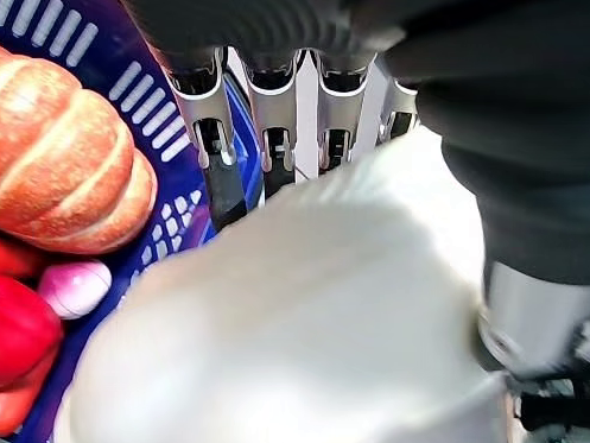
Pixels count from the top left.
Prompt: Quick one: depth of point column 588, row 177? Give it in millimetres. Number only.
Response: 50

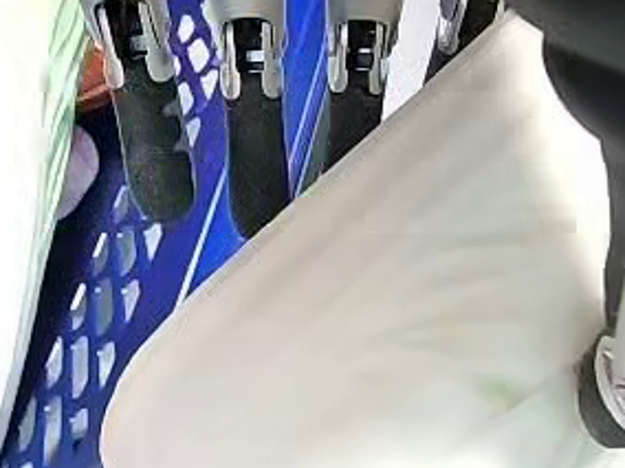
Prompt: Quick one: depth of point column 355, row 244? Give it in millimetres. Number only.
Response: 112

